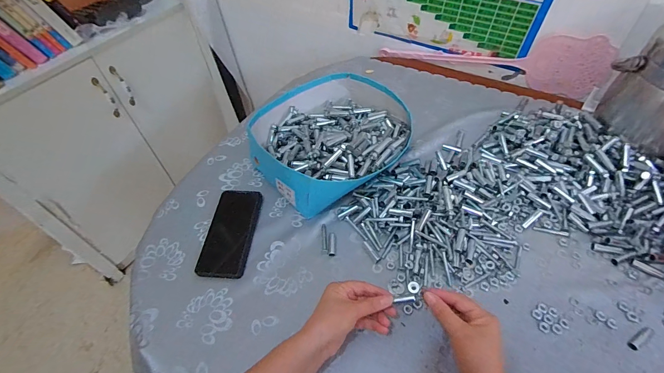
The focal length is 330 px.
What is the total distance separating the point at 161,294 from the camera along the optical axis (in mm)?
505

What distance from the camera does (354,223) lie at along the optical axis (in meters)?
0.564

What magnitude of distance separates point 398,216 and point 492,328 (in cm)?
22.3

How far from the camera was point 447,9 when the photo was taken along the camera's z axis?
2.541 ft

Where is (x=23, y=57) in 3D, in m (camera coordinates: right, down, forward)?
(-0.827, -0.345, 0.876)

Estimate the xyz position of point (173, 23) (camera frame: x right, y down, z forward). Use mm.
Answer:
(-537, -553, 1110)

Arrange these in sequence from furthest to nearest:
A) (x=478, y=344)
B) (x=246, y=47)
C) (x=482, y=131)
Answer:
(x=246, y=47) > (x=482, y=131) > (x=478, y=344)

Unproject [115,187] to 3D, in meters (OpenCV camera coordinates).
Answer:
(-0.758, 0.005, 1.143)

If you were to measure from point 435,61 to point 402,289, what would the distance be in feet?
2.128

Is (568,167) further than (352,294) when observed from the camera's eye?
Yes

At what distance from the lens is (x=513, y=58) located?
77.8cm

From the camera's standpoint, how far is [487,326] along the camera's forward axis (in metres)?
0.371

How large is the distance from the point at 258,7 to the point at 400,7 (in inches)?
20.19

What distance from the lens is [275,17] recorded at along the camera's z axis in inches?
42.75

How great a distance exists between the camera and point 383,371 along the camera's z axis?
0.426 metres

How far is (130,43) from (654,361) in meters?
1.387

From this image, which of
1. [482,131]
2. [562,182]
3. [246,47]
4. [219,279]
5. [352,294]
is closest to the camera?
[352,294]

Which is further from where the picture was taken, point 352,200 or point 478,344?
point 352,200

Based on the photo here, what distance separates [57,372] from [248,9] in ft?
4.563

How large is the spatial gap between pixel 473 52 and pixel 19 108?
116.6cm

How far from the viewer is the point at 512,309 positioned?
467mm

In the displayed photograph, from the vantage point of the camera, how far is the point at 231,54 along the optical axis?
1257 mm
